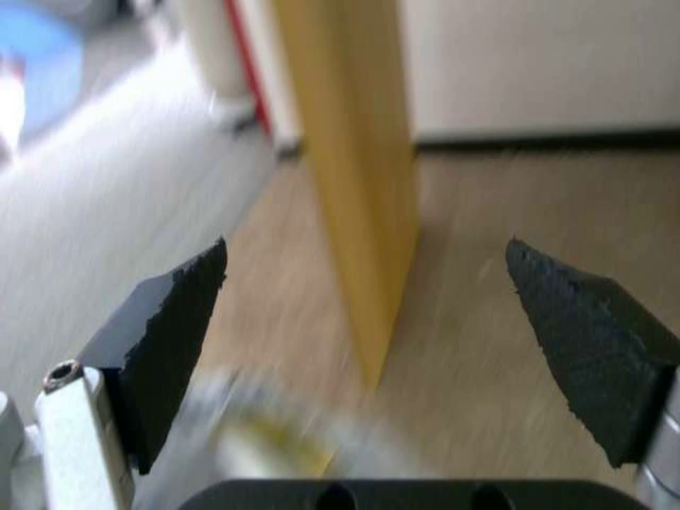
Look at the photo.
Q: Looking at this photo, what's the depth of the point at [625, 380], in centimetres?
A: 7.6 cm.
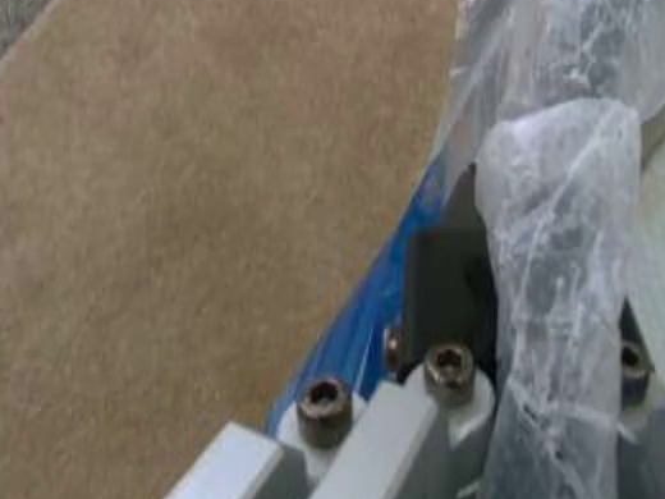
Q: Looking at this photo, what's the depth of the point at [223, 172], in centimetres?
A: 48.9 cm.
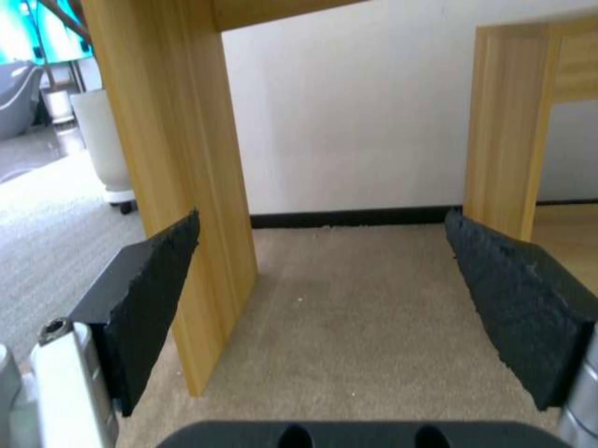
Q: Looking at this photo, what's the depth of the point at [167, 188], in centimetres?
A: 56.2 cm.
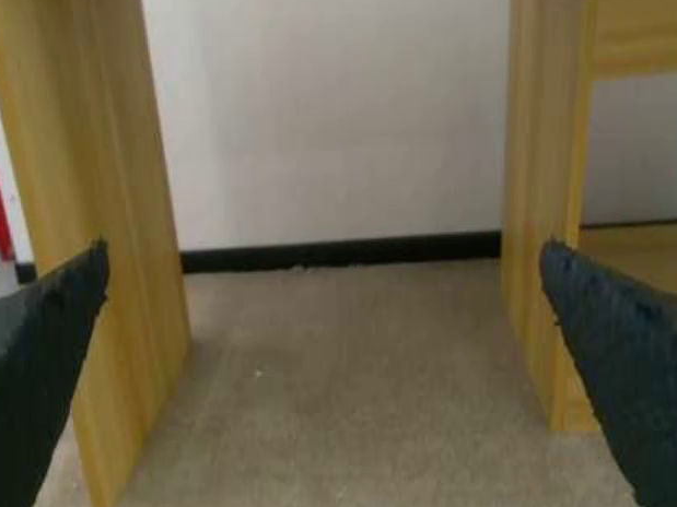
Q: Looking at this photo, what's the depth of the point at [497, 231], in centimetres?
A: 124.7 cm.
